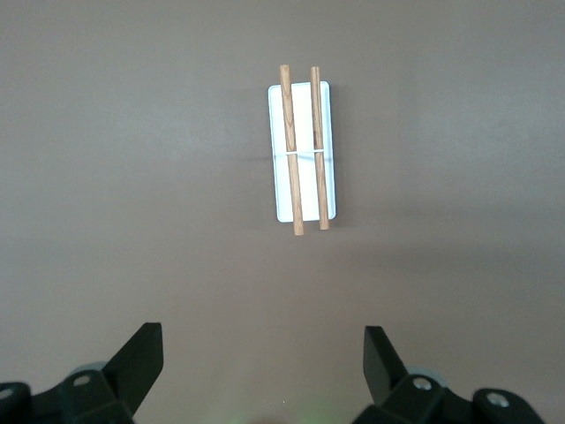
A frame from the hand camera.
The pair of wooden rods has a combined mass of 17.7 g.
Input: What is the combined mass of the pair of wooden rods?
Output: 17.7 g
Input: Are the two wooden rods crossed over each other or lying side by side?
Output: The two wooden rods are lying side by side.
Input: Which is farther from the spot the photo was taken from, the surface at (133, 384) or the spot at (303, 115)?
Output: the spot at (303, 115)
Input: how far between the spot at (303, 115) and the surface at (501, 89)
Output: 342 millimetres
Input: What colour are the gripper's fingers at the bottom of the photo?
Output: The gripper's fingers are black.
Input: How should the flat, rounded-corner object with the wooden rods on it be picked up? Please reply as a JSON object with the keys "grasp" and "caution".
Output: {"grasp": "Close the fingers gently across the two long sides, near the middle.", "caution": "Keep it level and avoid dislodging the rods."}
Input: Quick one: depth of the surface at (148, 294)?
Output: 666 millimetres
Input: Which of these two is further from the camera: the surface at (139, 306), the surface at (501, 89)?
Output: the surface at (139, 306)
